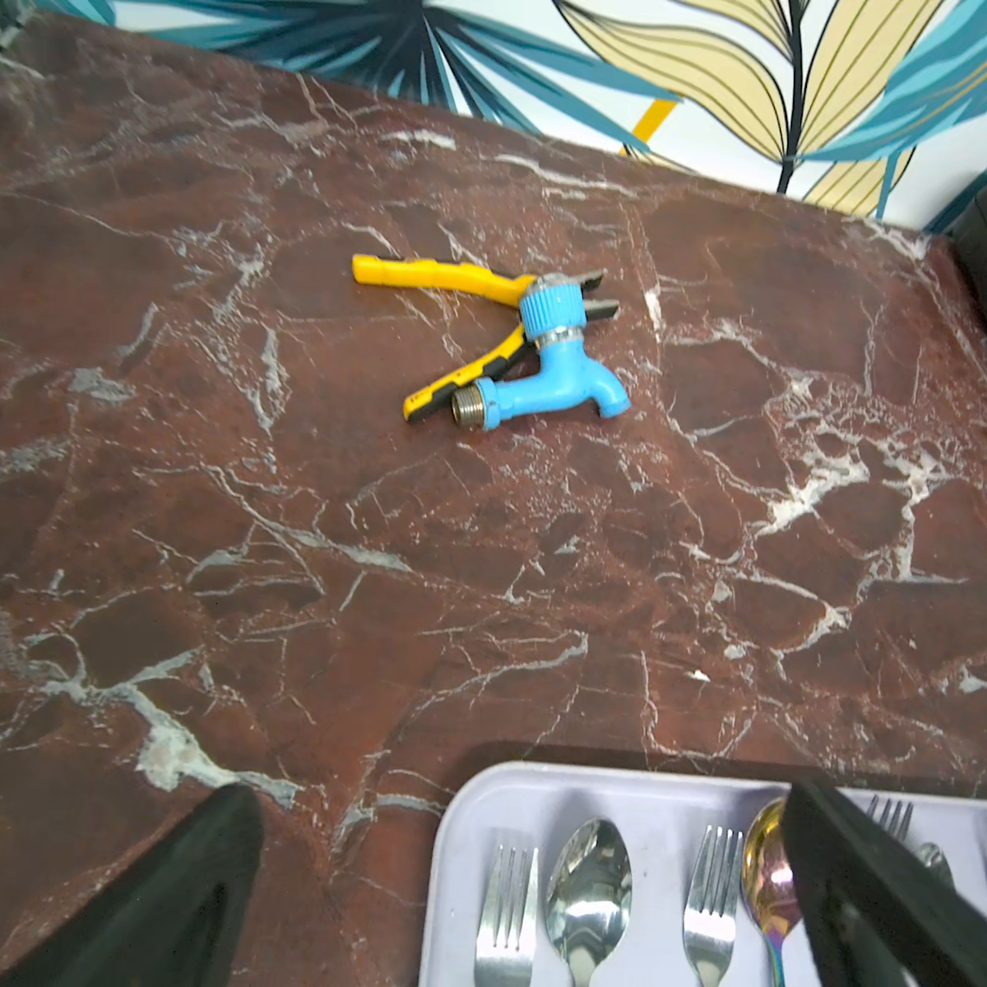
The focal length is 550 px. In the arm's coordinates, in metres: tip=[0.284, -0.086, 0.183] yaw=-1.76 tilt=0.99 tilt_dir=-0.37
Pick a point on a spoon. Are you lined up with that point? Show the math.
Spoon: pixel (590, 882)
Where the gripper would land if lowered vertically: (419, 810)
Error right in the picture ≈ 0.070 m
Error up in the picture ≈ -0.023 m
Picture right, in the arm's axes = (cos(yaw), sin(yaw)) = (cos(-1.76), sin(-1.76)) = (-0.188, -0.982)
Picture up, in the arm's axes = (-sin(yaw), cos(yaw)) = (0.982, -0.188)
Move = error right × picture right + error up × picture up = 0.070 × (-0.188, -0.982) + (-0.023) × (0.982, -0.188) = (-0.036, -0.064) m
Goal = tip + move = (0.284, -0.086) + (-0.036, -0.064) = (0.248, -0.150) m
Distance to move = √((-0.036)² + (-0.064)²) = 0.073 m
Lined up (within 0.02 m)? 0.073 ≥ 0.02, so no
